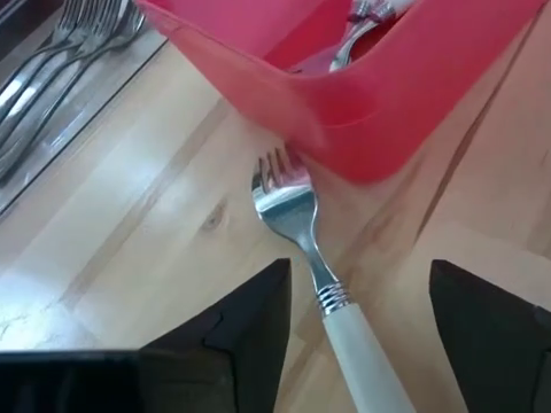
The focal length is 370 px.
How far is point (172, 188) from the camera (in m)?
0.18
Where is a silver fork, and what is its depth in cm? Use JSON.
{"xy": [12, 158], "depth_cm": 22.6}
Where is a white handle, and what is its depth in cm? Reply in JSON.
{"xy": [379, 396], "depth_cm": 10.6}
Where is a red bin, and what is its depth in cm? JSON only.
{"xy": [356, 115], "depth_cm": 10.6}
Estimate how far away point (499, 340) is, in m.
0.07
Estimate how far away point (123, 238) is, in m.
0.17
